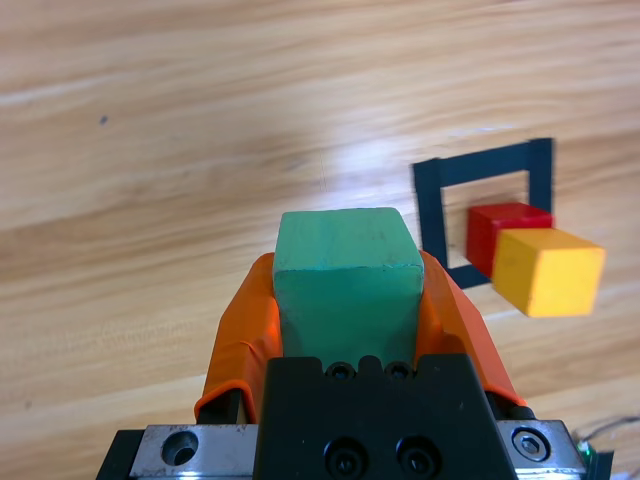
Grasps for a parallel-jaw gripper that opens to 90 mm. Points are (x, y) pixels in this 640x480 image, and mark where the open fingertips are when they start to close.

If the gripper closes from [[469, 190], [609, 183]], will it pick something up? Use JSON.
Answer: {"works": false, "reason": "misses"}

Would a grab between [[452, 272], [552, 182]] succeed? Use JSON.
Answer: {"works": false, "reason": "slips"}

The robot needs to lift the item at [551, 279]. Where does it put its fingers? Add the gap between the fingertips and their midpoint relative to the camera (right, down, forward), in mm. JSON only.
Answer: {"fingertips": [[485, 306], [583, 219]], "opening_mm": 78, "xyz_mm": [133, 13, 242]}

